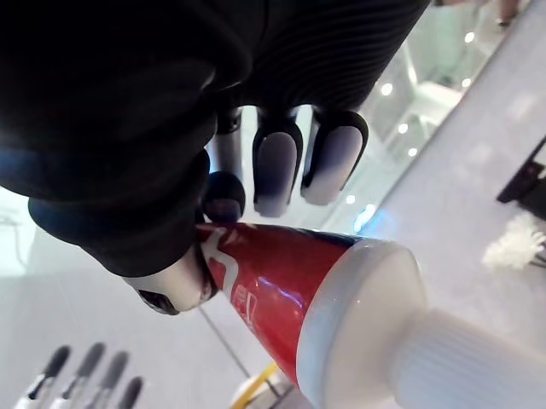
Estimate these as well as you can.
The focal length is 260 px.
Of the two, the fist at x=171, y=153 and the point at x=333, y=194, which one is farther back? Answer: point at x=333, y=194
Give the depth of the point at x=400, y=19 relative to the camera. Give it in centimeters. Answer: 6.3
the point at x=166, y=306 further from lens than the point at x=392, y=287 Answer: yes
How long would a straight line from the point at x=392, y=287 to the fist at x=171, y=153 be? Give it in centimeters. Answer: 5.7
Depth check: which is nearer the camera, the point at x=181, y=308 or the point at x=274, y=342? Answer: point at x=274, y=342
